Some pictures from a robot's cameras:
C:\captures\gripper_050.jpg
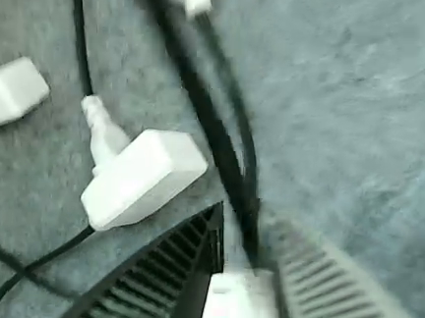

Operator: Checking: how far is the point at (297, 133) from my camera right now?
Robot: It's 16.8cm away.
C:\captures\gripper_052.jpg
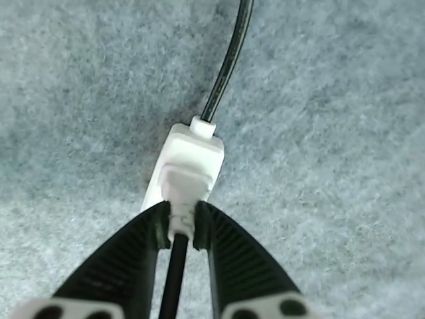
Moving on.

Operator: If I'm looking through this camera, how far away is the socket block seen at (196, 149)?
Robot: About 13.3cm from the camera.
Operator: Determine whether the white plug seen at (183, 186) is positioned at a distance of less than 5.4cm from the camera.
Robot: No
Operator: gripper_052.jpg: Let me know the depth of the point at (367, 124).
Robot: Estimated at 15.3cm.
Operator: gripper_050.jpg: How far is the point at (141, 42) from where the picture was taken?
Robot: That's 18.6cm.
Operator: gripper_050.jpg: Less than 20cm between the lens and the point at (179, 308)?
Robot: Yes
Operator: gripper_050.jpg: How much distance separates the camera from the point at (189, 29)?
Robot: About 17.8cm from the camera.
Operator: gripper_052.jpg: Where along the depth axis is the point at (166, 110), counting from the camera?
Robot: It's about 14.3cm away.
